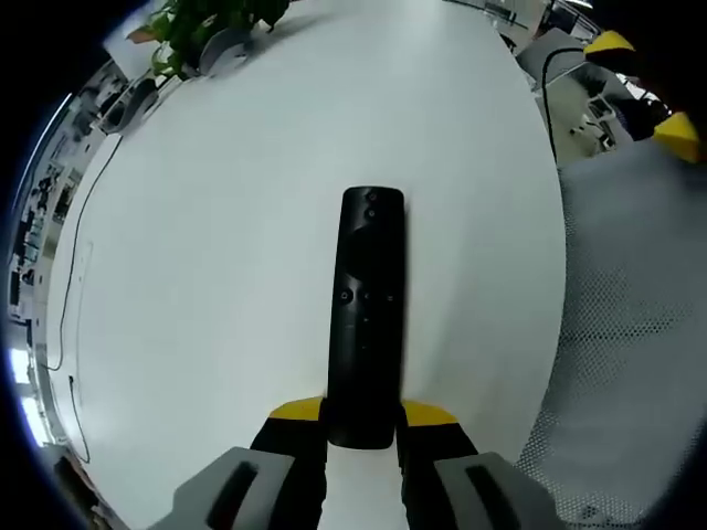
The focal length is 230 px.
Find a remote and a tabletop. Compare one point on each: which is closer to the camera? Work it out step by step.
Remote: pixel (365, 315), depth ≈ 10.8 cm
Tabletop: pixel (221, 221), depth ≈ 14.5 cm
Comparison: 10.8 < 14.5
Closer to the camera: remote
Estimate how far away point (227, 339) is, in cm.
12.9
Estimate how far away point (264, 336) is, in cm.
12.9
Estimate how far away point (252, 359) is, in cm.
12.6
